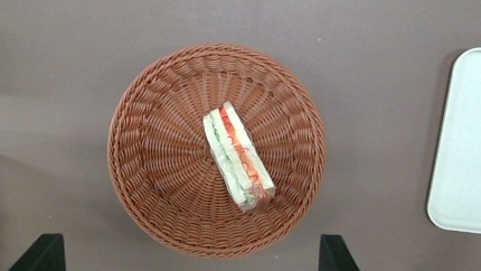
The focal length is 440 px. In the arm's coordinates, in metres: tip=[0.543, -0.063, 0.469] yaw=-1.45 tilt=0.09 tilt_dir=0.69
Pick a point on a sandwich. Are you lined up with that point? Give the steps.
Sandwich: at (237, 158)
Going straight down, the gripper lands at: (232, 112)
Gap right in the picture ≈ 0.008 m
Gap up in the picture ≈ -0.050 m
Picture right, in the arm's axes = (cos(yaw), sin(yaw)) = (cos(-1.45), sin(-1.45)) = (0.121, -0.993)
Picture up, in the arm's axes = (-sin(yaw), cos(yaw)) = (0.993, 0.121)
Move = gap right · picture right + gap up · picture up = 0.008 · (0.121, -0.993) + (-0.050) · (0.993, 0.121) = (-0.049, -0.014) m
Goal = tip + move = (0.543, -0.063) + (-0.049, -0.014) = (0.494, -0.077) m
Length of the move = √((-0.049)² + (-0.014)²) = 0.051 m
Lined up (within 0.02 m)? 0.051 ≥ 0.02, so no
